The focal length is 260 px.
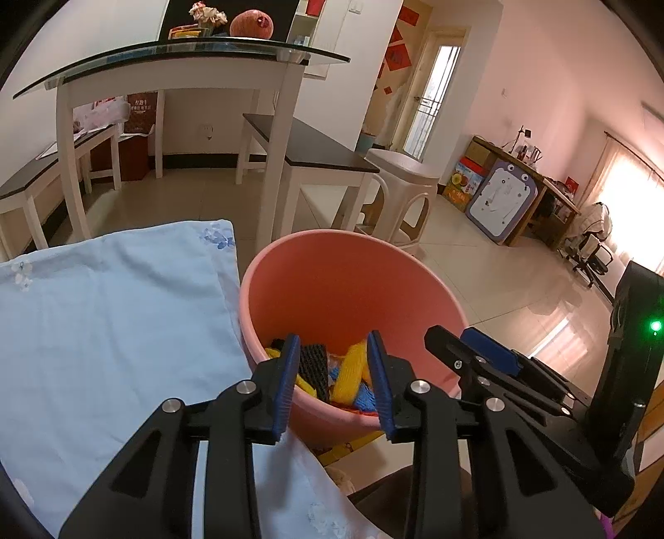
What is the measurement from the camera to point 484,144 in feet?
6.317

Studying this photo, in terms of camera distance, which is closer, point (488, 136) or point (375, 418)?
point (375, 418)

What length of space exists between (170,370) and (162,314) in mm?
56

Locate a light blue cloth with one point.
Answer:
(108, 315)

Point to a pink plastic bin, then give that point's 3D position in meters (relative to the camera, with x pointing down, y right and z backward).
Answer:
(353, 286), at (0.017, 0.026, -0.325)

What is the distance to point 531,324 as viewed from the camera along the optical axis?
1.226 meters

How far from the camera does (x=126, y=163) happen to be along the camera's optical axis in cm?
110.1

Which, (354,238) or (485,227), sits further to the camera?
(485,227)

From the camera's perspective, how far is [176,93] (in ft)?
3.520

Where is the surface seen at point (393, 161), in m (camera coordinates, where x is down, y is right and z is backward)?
(-0.432, 0.235, -0.907)

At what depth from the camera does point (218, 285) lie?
0.727 feet

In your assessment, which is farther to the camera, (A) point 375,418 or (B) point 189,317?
(B) point 189,317

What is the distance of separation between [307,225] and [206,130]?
1.008 metres

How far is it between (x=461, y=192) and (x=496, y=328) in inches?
62.50

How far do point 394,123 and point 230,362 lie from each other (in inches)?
136.58

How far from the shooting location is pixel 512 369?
0.466ft

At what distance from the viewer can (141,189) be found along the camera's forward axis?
1.155m

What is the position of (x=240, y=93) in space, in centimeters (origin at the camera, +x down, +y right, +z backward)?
(-116.4, -59.9, -126.7)

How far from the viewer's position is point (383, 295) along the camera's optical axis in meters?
0.326
